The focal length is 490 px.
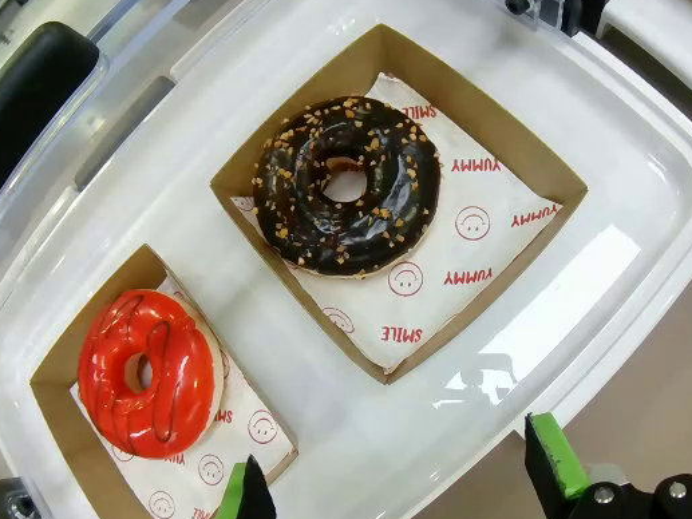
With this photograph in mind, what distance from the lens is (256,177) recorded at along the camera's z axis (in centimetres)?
24.4

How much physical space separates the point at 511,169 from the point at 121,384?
0.779 feet

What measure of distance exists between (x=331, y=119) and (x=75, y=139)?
0.18m

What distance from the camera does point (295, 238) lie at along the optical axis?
23.1 centimetres

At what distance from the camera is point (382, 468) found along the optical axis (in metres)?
0.22

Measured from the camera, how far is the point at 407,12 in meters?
0.26

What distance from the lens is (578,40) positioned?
225mm

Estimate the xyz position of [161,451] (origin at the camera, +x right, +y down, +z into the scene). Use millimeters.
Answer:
(-98, 101, 230)

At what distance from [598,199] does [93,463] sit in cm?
32.4

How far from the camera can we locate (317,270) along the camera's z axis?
23.2 cm

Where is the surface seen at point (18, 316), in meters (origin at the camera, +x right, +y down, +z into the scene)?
(-0.245, 0.039, 0.303)

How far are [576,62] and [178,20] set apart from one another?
0.794 feet

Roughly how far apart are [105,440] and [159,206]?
15.2cm

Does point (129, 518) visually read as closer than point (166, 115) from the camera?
Yes

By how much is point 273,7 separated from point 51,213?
0.21m

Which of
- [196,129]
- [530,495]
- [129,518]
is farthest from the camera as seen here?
[196,129]

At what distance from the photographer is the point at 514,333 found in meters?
0.22

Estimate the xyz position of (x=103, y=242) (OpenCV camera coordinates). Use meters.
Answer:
(-0.159, -0.013, 0.292)

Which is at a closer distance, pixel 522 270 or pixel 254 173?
pixel 522 270

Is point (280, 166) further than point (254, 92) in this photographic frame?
No

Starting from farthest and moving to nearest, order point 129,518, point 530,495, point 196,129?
1. point 196,129
2. point 129,518
3. point 530,495

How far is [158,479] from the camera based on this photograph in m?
0.25

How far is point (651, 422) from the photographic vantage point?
207mm
